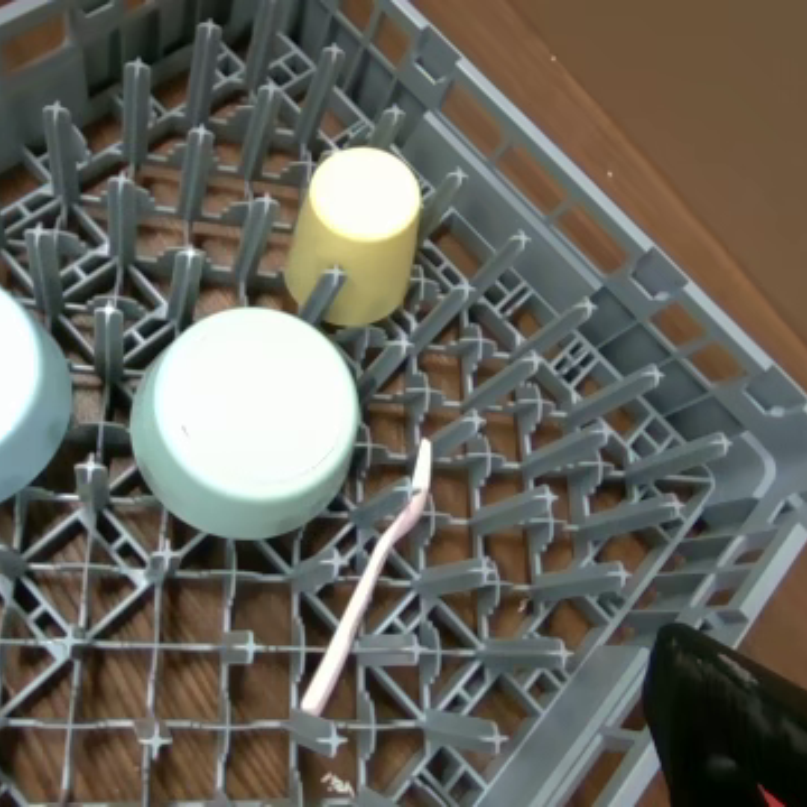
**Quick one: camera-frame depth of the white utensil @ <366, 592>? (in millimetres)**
About 379 mm

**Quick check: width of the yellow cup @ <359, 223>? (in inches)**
About 2.5 in

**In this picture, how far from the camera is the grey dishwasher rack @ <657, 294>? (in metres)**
About 0.436 m

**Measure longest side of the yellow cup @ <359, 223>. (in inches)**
About 4.0 in

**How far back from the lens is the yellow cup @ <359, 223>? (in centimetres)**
About 37.0 cm

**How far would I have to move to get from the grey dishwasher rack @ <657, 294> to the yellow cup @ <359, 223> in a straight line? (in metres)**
About 0.198 m

